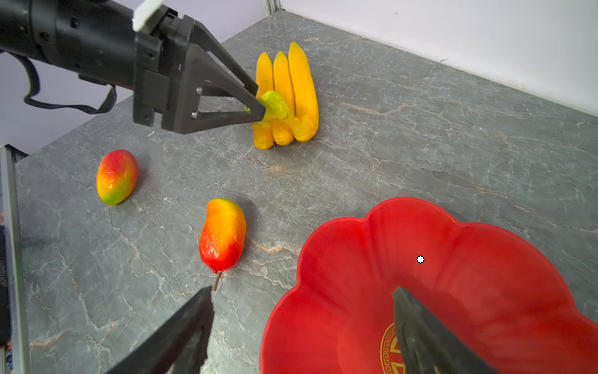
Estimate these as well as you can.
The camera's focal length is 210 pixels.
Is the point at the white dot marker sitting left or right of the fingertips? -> right
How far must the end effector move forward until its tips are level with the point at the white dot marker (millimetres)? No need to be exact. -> 98
